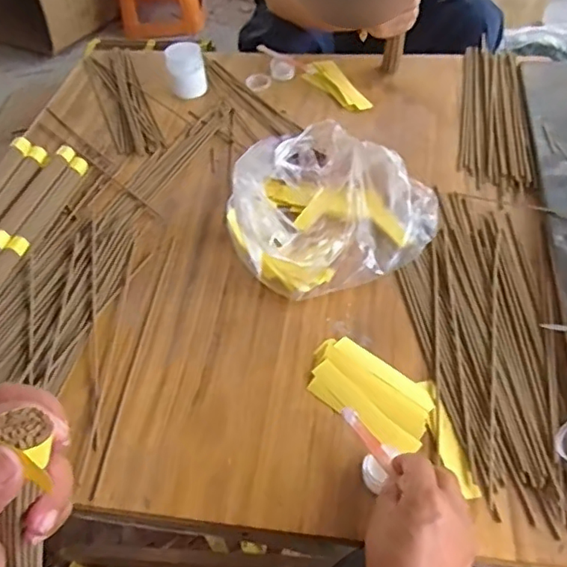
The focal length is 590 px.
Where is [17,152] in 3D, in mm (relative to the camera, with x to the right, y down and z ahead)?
(-335, -164, 741)

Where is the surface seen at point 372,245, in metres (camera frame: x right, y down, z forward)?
(0.094, -0.040, 0.623)

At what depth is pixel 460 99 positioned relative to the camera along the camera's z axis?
837mm

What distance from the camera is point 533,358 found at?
54.4cm

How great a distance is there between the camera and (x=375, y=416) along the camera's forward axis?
0.522 m

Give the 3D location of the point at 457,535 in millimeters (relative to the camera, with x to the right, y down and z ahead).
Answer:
(116, 168, 392)

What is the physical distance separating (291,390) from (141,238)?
27.2cm

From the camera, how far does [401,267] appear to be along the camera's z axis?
0.636 m

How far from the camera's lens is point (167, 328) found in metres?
0.610

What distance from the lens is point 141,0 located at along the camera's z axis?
6.090 feet

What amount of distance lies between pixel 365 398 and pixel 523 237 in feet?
0.911

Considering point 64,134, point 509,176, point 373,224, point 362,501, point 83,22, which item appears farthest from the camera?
point 83,22

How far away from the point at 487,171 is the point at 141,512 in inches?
21.86

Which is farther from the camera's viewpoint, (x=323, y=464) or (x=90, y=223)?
(x=90, y=223)

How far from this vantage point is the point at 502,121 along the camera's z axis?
79.6cm

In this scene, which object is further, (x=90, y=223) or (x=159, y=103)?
(x=159, y=103)

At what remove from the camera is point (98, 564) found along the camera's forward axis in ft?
2.792

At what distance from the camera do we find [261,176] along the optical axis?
710 mm

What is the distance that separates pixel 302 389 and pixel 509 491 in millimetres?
195

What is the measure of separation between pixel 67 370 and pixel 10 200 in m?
0.255

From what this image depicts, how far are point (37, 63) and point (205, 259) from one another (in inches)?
59.23

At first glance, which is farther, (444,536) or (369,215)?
(369,215)

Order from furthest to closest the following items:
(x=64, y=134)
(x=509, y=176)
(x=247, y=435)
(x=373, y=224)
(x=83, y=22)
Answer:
1. (x=83, y=22)
2. (x=64, y=134)
3. (x=509, y=176)
4. (x=373, y=224)
5. (x=247, y=435)
